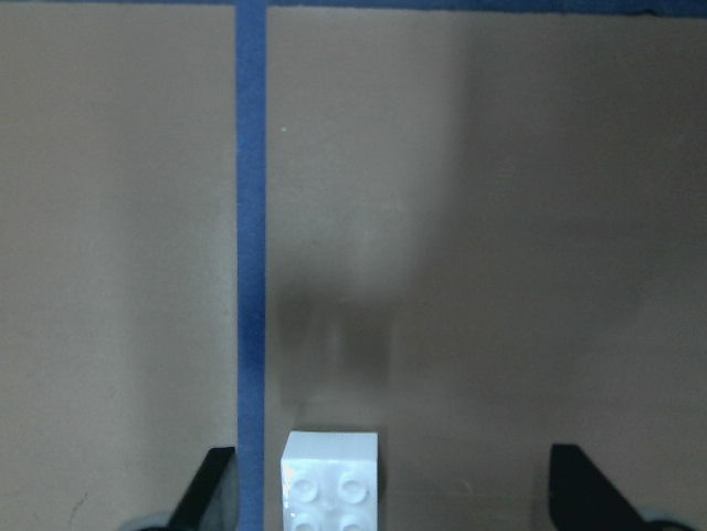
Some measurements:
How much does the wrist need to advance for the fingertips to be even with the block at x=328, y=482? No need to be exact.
0.01 m
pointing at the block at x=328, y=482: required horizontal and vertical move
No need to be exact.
0.02 m left and 0.02 m down
